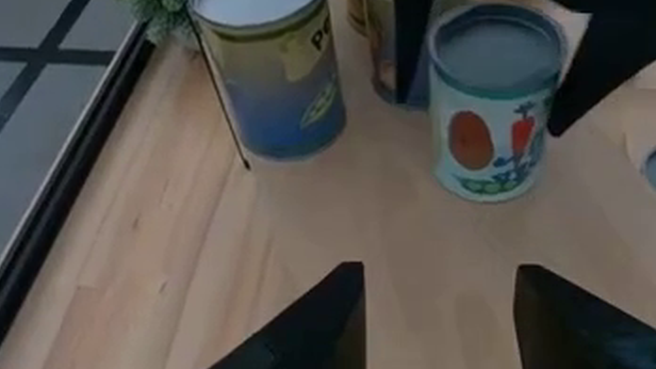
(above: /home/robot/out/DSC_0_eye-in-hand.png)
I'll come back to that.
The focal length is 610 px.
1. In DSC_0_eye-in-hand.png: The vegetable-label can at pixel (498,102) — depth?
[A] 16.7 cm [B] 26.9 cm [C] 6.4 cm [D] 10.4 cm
B
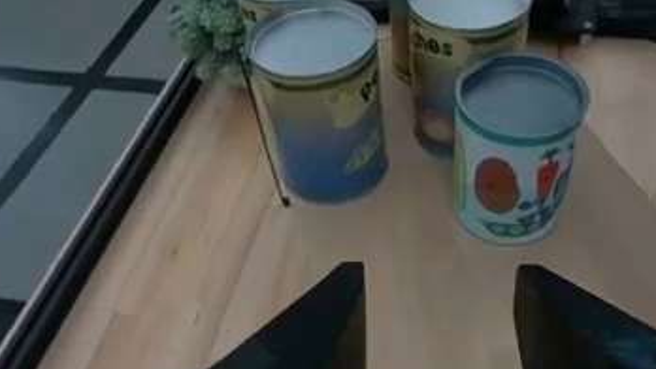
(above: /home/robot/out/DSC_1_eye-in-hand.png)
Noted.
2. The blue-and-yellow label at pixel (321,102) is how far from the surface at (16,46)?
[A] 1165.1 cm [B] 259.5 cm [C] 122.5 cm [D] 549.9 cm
B
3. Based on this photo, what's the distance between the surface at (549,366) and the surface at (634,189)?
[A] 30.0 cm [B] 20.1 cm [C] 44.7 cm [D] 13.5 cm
A
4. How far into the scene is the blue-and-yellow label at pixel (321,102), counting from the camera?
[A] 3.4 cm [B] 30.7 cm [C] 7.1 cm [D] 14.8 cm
B
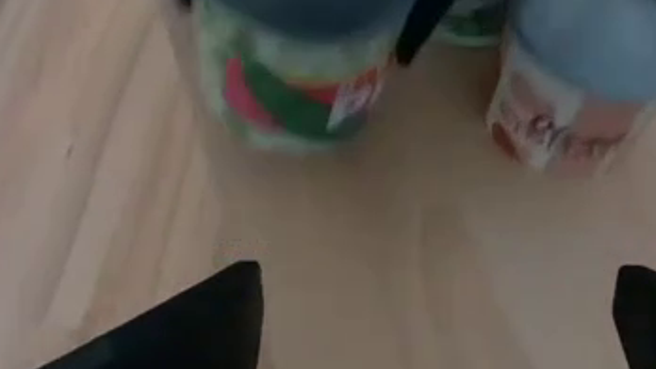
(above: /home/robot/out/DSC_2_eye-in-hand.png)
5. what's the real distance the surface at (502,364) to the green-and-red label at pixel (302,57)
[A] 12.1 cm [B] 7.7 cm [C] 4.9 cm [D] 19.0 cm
A
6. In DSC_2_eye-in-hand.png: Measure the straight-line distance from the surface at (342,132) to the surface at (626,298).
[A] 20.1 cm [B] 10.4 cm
B
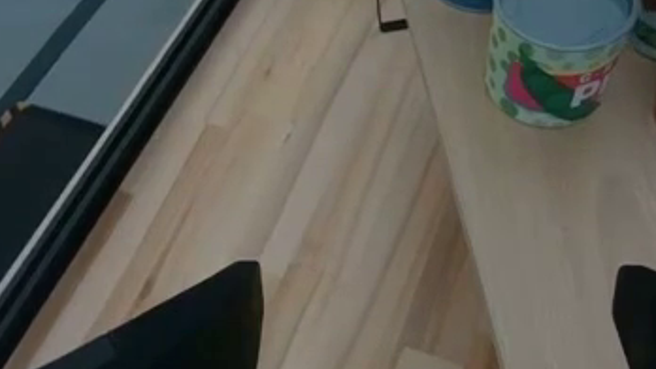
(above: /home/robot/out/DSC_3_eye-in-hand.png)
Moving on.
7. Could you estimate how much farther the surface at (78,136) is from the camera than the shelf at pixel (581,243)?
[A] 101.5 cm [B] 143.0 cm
B
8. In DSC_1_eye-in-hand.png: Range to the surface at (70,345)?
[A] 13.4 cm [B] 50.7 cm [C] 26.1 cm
B
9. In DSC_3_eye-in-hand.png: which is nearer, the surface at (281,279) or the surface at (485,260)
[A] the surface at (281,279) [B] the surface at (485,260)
B
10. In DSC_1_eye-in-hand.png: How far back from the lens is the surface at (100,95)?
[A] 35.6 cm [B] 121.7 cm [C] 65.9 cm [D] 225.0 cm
D
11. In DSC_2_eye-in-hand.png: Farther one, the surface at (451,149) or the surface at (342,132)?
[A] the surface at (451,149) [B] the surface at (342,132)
A
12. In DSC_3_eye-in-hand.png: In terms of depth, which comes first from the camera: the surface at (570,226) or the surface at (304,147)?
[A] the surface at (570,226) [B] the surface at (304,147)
A
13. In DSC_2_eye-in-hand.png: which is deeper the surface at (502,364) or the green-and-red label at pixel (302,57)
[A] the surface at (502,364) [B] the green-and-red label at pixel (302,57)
A
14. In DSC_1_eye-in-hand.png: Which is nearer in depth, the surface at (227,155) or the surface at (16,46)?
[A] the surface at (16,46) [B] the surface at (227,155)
B
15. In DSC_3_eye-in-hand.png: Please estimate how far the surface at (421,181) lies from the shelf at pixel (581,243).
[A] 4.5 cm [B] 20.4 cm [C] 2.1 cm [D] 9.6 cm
B
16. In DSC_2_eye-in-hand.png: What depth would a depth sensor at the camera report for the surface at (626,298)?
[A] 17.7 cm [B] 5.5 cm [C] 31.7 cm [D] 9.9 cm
D
